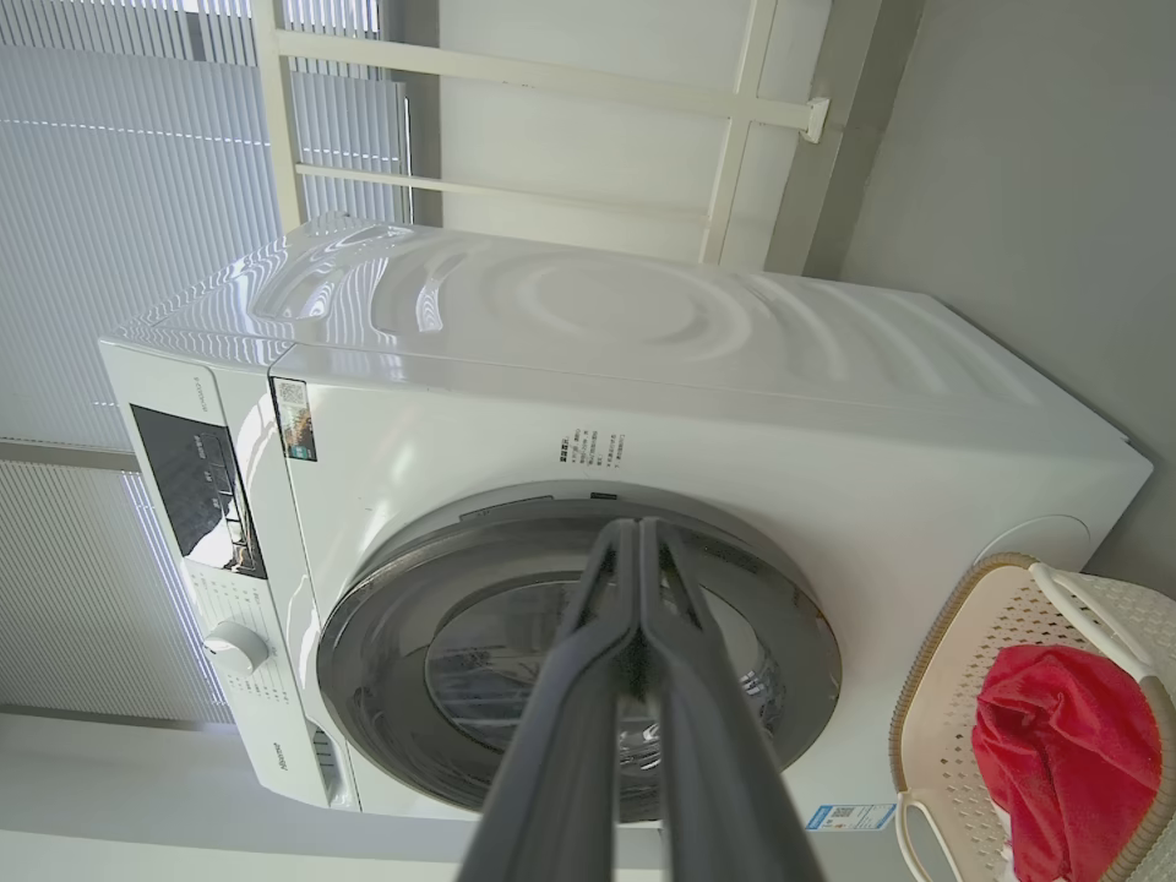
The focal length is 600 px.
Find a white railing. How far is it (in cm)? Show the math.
Pixel: (736, 105)
Edges: (268, 131), (821, 131)
Size in pixels = 821 - 268 = 553 px
Physical size ≈ 91.9 cm
Depth = focal length · physical size / size in pixels = 600 · 91.9 / 553 = 99.7 cm
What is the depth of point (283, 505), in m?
0.463
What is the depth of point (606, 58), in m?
1.032
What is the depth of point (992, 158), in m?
0.700
